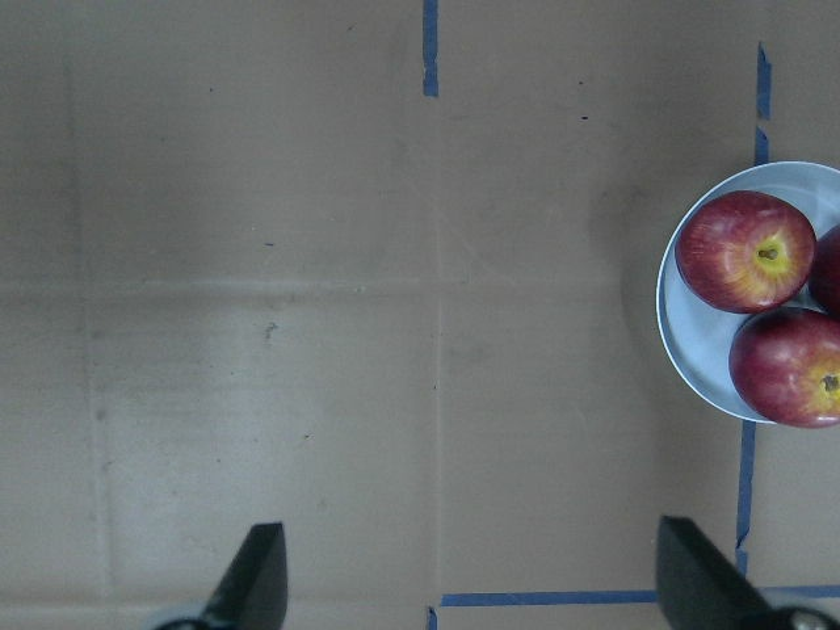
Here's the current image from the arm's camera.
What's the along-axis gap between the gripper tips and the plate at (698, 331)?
The plate at (698, 331): 27.8 centimeters.

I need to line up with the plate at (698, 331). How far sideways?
Just about 18.2 centimeters to the right.

